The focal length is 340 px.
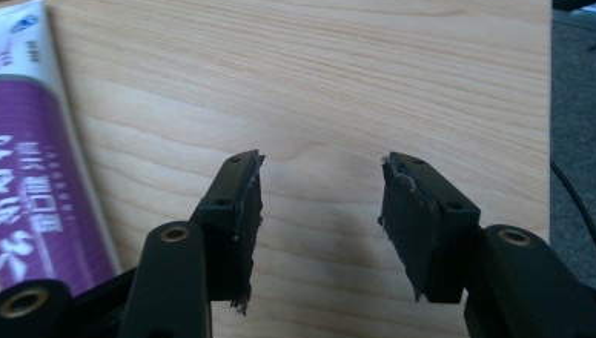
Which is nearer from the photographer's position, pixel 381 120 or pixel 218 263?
pixel 218 263

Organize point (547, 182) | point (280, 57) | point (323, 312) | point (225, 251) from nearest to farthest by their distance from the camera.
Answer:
point (225, 251) → point (323, 312) → point (547, 182) → point (280, 57)

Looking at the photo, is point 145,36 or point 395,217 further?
point 145,36

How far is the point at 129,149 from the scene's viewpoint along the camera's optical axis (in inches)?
5.37

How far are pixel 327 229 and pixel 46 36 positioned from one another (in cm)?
15.4

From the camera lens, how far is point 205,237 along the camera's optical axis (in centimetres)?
7.2

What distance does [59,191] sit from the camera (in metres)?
0.103

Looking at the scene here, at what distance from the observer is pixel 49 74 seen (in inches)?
5.31

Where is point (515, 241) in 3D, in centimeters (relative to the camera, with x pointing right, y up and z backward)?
(4.3, -1.4, -6.6)

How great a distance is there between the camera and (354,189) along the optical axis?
13.0cm

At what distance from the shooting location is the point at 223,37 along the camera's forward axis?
16.2cm

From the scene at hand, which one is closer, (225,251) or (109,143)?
(225,251)

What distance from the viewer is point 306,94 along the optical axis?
0.148 m

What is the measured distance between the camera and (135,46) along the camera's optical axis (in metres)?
0.159

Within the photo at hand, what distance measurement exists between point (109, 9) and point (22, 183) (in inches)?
4.43

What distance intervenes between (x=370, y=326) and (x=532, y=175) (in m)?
0.088

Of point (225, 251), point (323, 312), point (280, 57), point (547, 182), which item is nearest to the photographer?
point (225, 251)

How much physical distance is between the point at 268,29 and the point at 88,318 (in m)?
0.144

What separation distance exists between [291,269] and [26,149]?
0.319ft

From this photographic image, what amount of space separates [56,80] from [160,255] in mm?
119

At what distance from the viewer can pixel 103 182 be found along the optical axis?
130 mm

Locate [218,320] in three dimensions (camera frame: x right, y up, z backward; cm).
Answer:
(-2.6, -5.0, -11.0)

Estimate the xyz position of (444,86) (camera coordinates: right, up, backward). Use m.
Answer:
(0.066, 0.037, -0.151)
